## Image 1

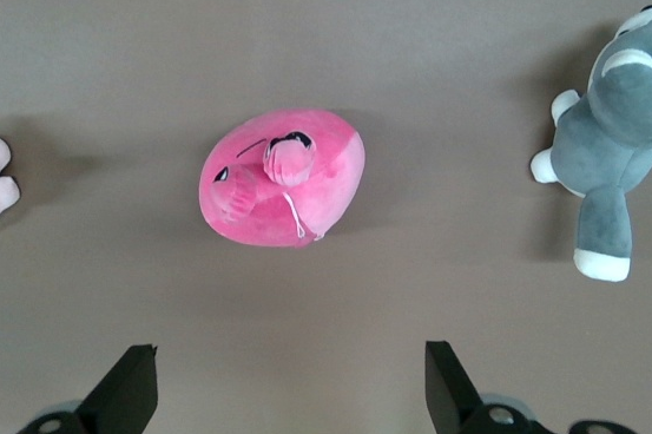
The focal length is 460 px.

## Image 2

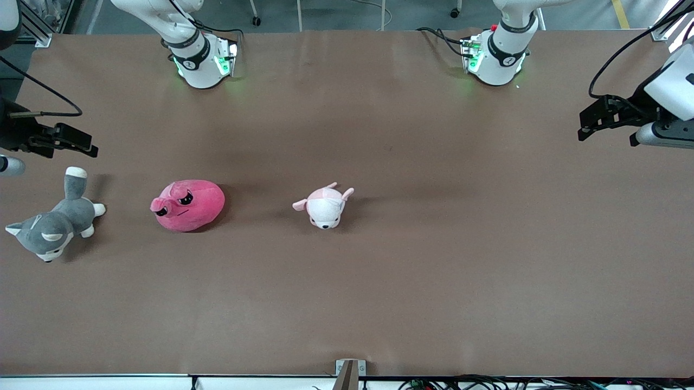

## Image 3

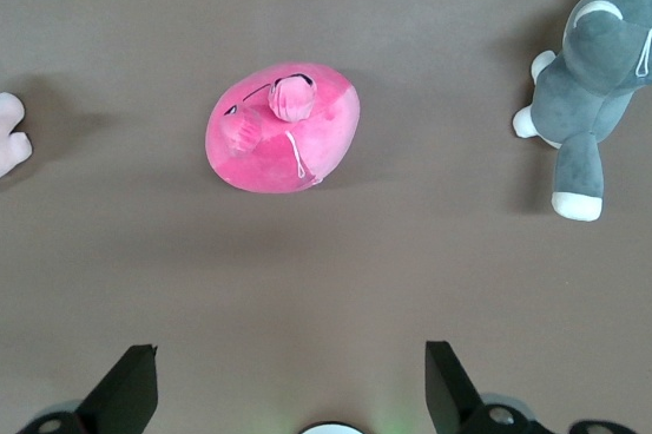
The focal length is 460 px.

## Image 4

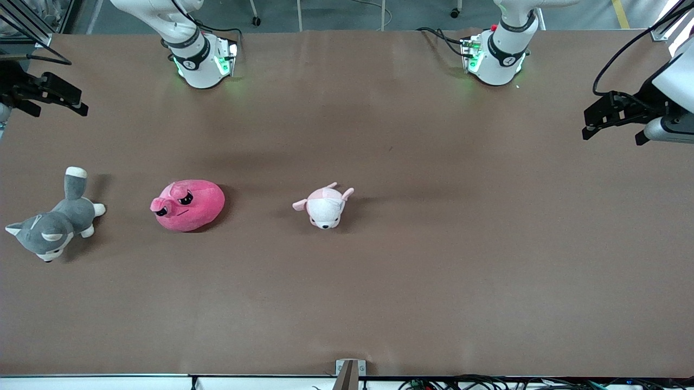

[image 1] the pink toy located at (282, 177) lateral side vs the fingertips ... left
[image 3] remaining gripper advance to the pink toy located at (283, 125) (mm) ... 310
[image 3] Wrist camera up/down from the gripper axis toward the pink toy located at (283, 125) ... up
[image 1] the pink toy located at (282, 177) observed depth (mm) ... 387
